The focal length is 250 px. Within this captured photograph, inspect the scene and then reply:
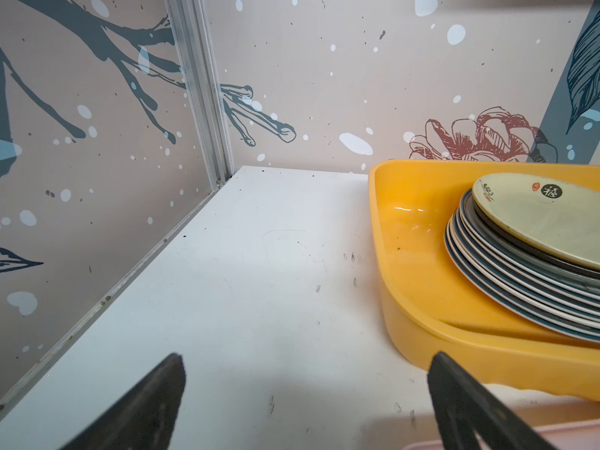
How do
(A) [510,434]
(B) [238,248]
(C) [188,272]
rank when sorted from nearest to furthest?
1. (A) [510,434]
2. (C) [188,272]
3. (B) [238,248]

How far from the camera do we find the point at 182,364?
97 millimetres

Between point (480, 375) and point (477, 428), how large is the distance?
12.7 cm

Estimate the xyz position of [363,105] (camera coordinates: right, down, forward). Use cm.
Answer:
(10.8, -19.0, 42.2)

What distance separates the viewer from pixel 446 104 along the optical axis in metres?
0.40

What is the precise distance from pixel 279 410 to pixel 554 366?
0.17m

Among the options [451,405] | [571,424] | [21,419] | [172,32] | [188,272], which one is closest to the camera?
[451,405]

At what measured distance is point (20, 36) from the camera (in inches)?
8.95

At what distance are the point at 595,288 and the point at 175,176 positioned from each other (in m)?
0.51

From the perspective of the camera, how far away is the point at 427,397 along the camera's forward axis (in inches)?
7.19

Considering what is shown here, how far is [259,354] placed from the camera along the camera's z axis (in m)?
0.21

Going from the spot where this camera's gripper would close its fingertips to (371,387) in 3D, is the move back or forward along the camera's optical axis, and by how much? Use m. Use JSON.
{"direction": "forward", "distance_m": 0.095}

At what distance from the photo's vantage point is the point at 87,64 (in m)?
0.28

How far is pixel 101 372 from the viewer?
209 mm

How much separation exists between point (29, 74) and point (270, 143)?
32.1 centimetres

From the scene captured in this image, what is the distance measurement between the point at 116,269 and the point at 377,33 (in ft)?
1.58

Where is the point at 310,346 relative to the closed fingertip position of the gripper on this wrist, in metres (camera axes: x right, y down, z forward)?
(0.008, 0.047, 0.122)

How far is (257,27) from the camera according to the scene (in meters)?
0.40

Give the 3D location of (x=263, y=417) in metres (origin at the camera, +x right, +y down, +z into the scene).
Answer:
(-0.025, 0.125, 0.179)

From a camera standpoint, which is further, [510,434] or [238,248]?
[238,248]

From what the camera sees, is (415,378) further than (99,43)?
No

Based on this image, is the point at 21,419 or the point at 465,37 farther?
the point at 465,37

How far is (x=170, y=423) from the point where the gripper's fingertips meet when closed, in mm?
47

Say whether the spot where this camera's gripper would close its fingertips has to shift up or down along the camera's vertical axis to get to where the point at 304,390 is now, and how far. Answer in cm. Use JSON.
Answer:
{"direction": "down", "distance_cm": 6.6}

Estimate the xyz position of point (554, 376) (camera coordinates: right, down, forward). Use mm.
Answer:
(150, 84, 148)

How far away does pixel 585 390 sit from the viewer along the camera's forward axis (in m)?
0.15

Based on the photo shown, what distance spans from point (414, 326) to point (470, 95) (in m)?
0.39
